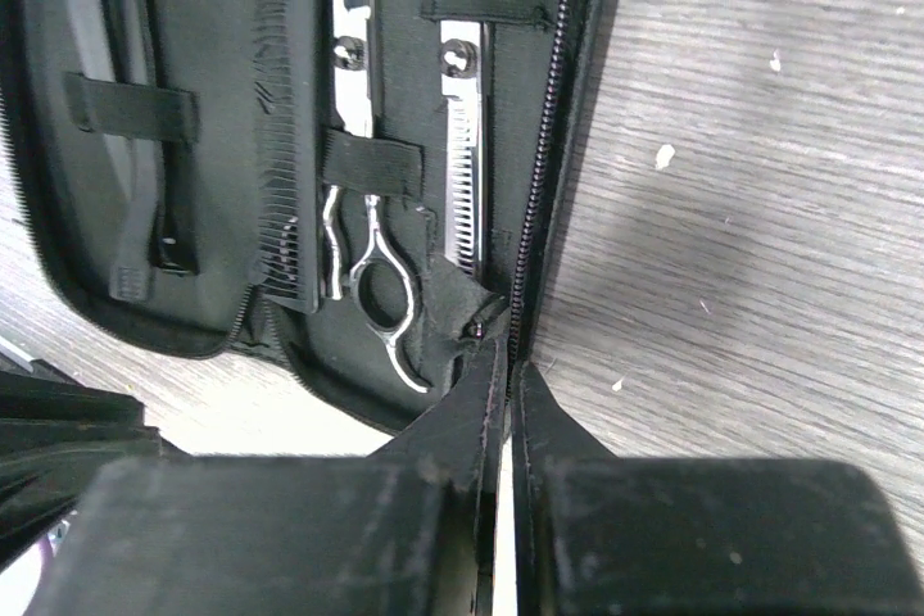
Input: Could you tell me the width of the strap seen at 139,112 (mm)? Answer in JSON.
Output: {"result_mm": 17}
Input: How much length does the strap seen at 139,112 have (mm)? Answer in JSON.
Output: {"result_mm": 44}
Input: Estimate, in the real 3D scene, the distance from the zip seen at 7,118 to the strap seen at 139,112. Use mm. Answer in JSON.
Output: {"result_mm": 50}
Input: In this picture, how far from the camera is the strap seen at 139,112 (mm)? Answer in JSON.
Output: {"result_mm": 175}
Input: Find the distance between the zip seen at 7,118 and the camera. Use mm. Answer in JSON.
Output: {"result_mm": 183}
